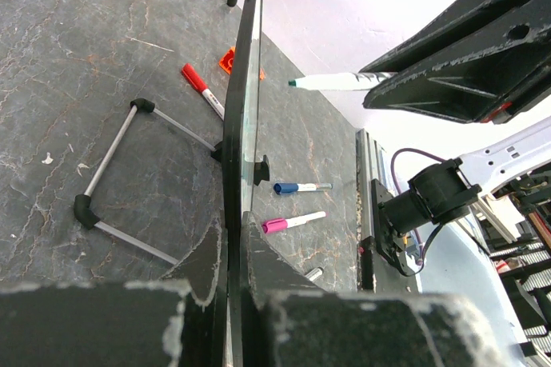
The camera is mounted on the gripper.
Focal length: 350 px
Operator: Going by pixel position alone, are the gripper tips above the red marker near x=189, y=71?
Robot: No.
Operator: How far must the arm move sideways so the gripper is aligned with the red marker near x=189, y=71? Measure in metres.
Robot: 0.061 m left to line up with the red marker near x=189, y=71.
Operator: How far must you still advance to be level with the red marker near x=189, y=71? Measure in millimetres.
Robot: Something like 295 mm.
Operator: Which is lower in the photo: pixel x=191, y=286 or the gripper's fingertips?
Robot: Pixel x=191, y=286 is lower in the photo.
